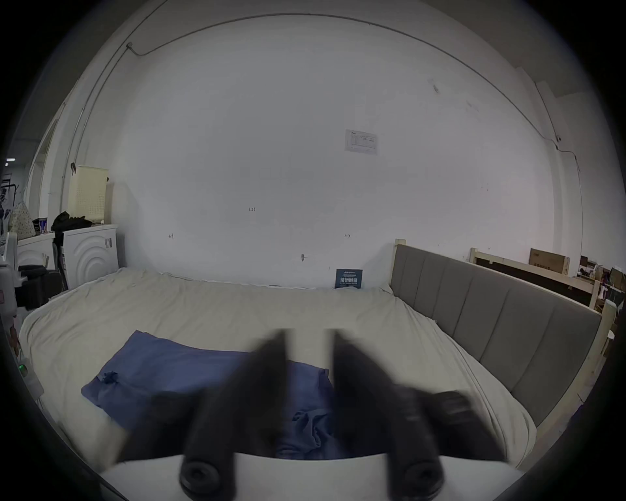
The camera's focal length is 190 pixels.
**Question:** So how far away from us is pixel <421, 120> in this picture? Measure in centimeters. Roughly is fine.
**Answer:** 104 cm.

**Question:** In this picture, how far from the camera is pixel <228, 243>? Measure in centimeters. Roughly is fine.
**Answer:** 112 cm.

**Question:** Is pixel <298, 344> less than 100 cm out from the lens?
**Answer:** Yes.

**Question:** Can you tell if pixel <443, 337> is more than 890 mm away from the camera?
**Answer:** No.

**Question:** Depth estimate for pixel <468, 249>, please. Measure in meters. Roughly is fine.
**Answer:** 1.22 m.

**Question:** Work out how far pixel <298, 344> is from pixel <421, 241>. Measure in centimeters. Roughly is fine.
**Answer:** 111 cm.

